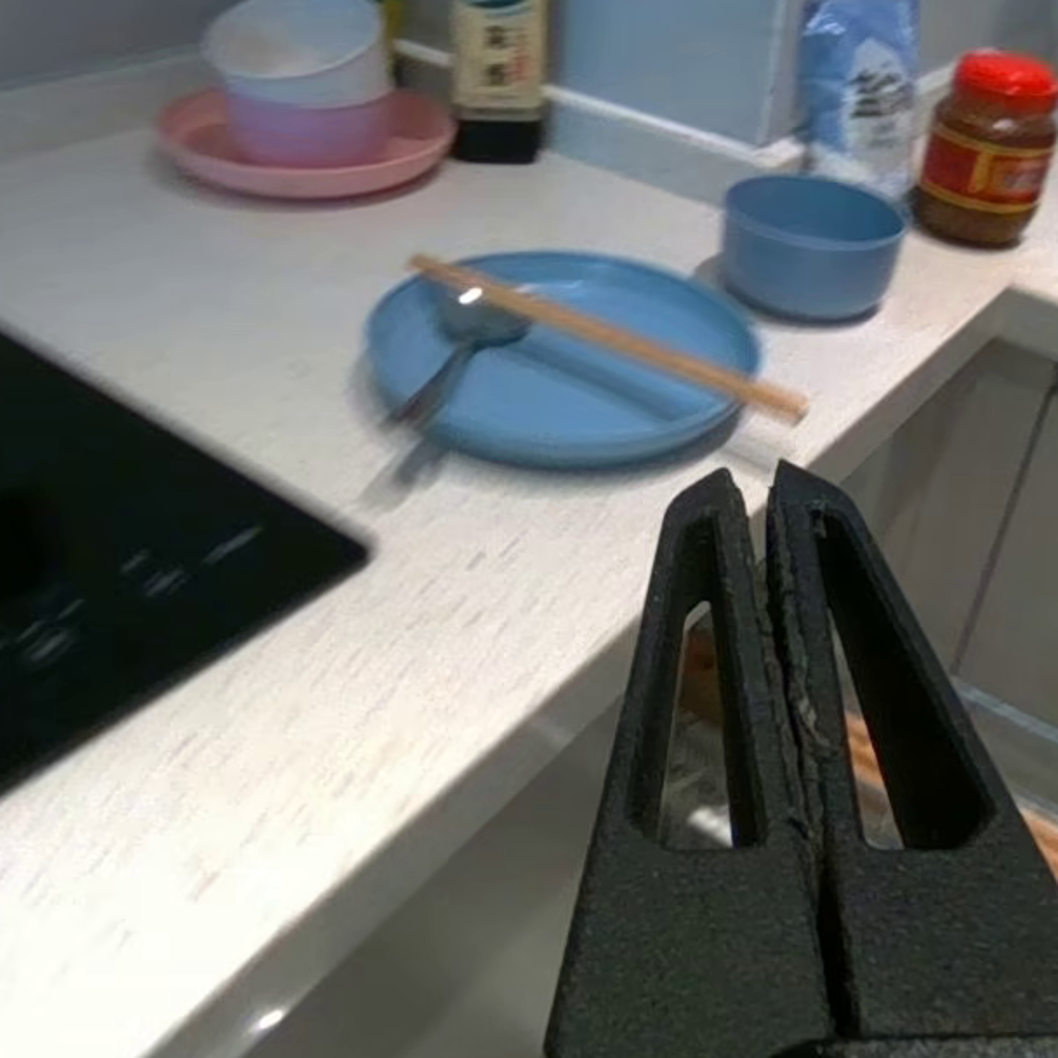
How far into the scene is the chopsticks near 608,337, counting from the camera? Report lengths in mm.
569 mm
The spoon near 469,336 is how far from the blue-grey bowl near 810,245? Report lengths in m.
0.199 m
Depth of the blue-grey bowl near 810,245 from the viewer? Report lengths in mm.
638 mm
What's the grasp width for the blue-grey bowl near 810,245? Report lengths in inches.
4.1 in
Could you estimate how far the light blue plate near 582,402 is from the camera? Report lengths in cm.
57.3 cm
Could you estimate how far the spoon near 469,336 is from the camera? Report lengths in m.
0.600 m
